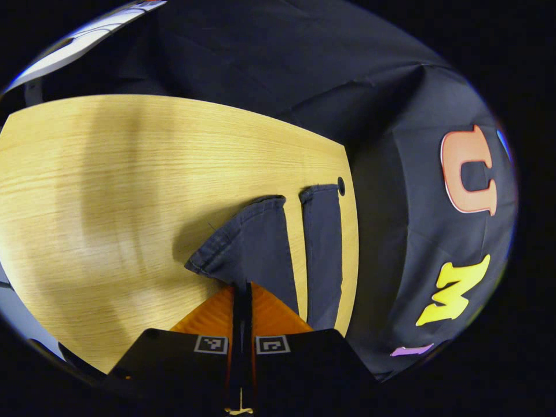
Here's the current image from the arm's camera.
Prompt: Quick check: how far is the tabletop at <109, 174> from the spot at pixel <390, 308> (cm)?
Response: roughly 82.6 centimetres

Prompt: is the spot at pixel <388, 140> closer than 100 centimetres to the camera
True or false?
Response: true

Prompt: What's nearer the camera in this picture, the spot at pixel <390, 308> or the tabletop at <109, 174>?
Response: the tabletop at <109, 174>

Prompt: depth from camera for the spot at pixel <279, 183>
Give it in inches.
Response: roughly 9.5 inches

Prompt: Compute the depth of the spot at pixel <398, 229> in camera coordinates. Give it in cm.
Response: roughly 49.3 centimetres

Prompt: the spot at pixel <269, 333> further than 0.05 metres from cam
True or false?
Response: true

